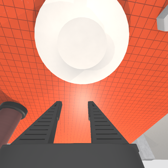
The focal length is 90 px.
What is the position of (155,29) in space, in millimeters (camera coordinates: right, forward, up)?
(145, 184, 110)

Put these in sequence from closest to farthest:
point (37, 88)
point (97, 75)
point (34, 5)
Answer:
point (34, 5) → point (97, 75) → point (37, 88)

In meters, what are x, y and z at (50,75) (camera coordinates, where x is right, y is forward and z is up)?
(-0.092, 0.250, 0.023)

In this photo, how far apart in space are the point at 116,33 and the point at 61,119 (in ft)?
1.200

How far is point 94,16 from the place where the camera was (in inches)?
6.51

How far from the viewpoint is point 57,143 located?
55.2 centimetres

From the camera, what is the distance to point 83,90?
0.286 metres

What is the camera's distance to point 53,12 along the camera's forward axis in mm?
156

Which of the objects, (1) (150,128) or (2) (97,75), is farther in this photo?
(1) (150,128)

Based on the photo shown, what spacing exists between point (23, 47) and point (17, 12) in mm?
64

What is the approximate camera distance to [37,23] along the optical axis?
16.3cm

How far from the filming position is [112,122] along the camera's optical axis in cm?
40.9

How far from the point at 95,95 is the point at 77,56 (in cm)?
14.6

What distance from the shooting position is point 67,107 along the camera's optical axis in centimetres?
33.8

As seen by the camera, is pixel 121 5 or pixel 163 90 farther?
pixel 163 90

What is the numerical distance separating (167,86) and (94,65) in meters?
0.240

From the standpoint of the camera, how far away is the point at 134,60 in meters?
0.226
